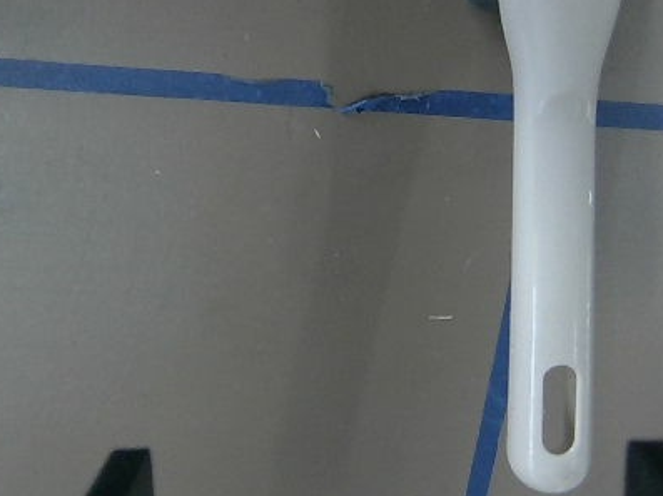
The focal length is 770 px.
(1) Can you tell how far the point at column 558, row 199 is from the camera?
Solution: 22.3 centimetres
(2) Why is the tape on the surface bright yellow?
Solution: The tape on the surface is actually blue, not yellow.
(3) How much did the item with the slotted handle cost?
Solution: I can't tell from the photo.
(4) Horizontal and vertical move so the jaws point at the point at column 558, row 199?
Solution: 5.4 centimetres right, 4.7 centimetres up
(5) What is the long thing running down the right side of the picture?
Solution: It's a smooth, glossy white handle with an oval hole near its end.
